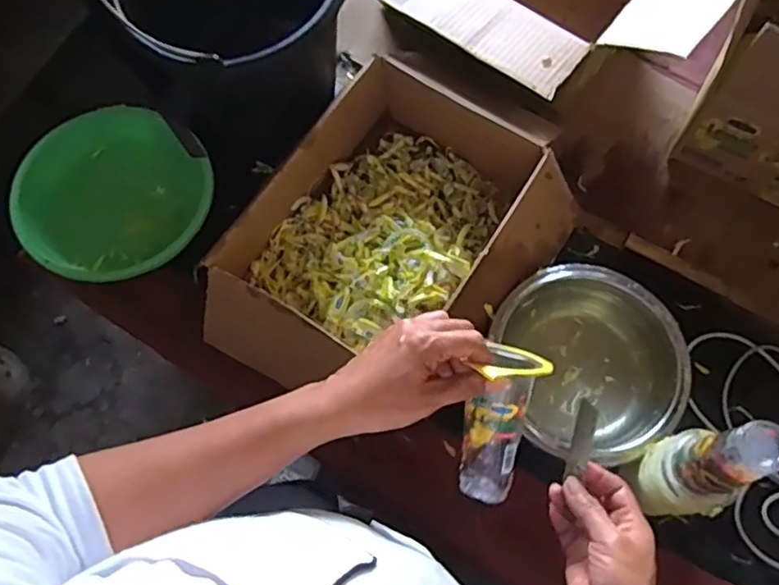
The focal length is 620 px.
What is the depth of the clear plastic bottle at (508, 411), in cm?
49.1
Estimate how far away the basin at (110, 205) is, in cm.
77.2
